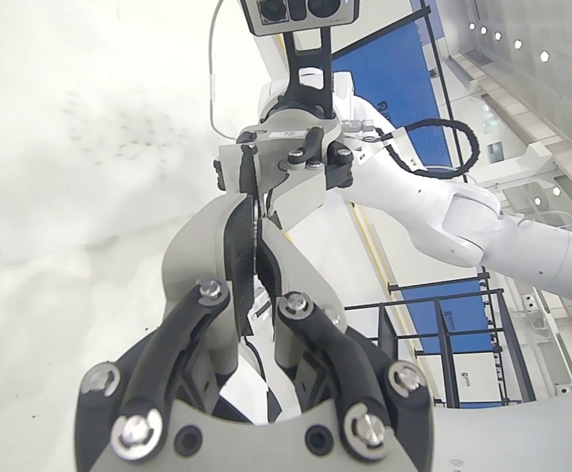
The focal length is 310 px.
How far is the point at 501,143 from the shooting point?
18.964ft

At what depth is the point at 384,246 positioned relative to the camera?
4070 millimetres

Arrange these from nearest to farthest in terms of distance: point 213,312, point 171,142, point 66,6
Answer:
point 213,312 < point 66,6 < point 171,142

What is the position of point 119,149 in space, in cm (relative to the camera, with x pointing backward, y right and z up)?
(-25.8, -14.6, 7.6)

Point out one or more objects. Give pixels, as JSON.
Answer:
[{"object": "key", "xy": [254, 216]}]

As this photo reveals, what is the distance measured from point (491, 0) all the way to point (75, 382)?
8393 mm

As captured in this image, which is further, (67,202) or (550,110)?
(550,110)

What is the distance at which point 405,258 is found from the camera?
13.319 ft

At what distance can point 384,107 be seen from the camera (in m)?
2.74

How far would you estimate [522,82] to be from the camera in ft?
19.42

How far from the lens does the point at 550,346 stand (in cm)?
461.3

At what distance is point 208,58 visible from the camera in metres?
0.40

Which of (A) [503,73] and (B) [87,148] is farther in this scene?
(A) [503,73]

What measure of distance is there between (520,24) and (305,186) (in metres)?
7.97

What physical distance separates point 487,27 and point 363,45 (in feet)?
18.59

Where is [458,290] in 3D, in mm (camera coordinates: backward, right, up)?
(-3760, 2013, -631)

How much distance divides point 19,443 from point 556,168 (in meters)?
6.86

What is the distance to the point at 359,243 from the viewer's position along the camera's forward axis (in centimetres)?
373.4
